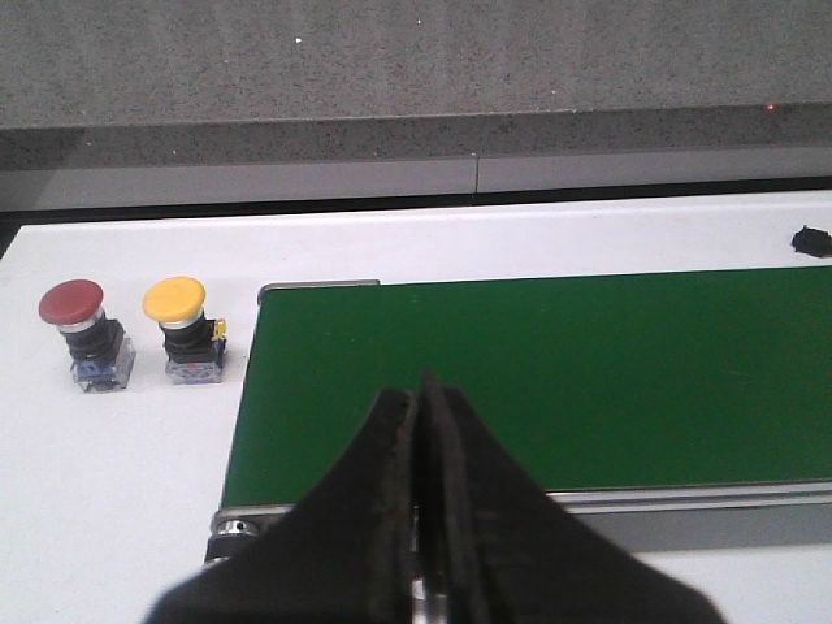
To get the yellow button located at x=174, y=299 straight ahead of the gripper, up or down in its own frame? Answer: down
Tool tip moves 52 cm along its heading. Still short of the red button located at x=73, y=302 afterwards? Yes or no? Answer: no
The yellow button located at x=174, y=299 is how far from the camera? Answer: approximately 40.4 cm
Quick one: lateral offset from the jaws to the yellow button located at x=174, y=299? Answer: 14.8 cm left
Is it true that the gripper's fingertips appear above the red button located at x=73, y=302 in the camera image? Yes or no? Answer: no
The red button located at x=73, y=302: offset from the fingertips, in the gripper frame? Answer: 20.9 cm left, then 7.9 cm down, then 27.8 cm forward
